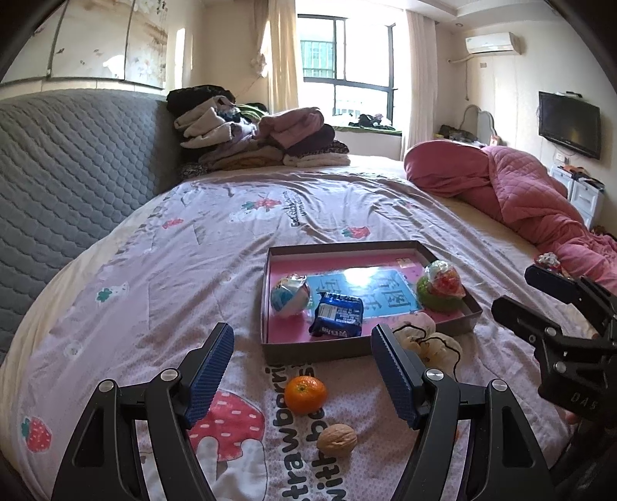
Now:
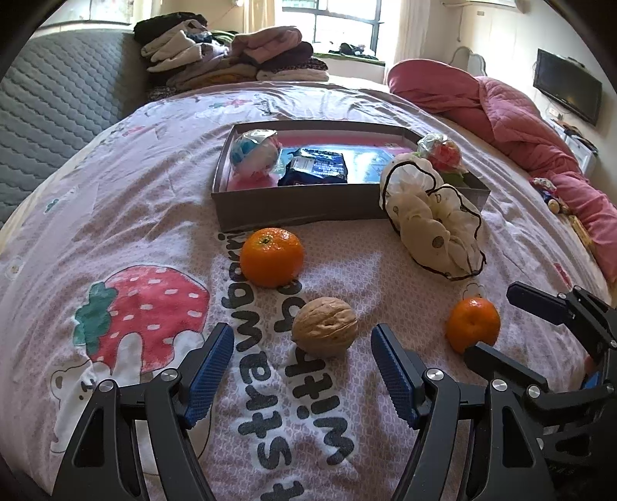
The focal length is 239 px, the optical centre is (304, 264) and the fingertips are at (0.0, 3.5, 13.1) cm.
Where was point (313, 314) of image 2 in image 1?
[330, 436]
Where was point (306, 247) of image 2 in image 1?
[328, 386]
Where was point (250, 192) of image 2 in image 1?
[289, 344]
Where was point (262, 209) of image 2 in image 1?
[297, 352]
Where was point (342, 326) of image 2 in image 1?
[347, 443]
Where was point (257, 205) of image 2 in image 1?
[294, 352]
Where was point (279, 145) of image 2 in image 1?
[309, 288]
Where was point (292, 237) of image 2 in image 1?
[319, 385]
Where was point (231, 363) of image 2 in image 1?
[279, 458]
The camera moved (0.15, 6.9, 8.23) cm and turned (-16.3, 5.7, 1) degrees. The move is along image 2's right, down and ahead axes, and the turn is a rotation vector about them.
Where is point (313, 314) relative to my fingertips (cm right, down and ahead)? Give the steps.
Match in image 1: (330, 436)
Lens distortion: too large to triangulate
Estimated depth ≈ 11.7 cm
Right of the camera = (x - centre x) · depth / focal length = (313 - 304) · 11.7 / 239 = 0.4 cm
Down from the camera = (y - centre y) · depth / focal length = (314 - 264) · 11.7 / 239 = 2.4 cm
From the fingertips = (right, down, depth) - fingertips = (0.4, 2.4, 11.7) - (0.0, 3.5, 13.1) = (0.4, -1.1, -1.4) cm
Would the fingertips close on that exact spot? maybe
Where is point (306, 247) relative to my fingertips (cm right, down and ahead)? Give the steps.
Match in image 1: (328, 386)
Lens distortion: too large to triangulate
Estimated depth ≈ 17.7 cm
Right of the camera = (x - centre x) · depth / focal length = (306 - 304) · 17.7 / 239 = 0.1 cm
Down from the camera = (y - centre y) · depth / focal length = (247 - 264) · 17.7 / 239 = -1.3 cm
From the fingertips = (right, down, depth) - fingertips = (0.1, -1.3, 17.7) - (0.0, 3.5, 13.1) = (0.1, -4.8, 4.6) cm
Would the fingertips close on that exact spot? no
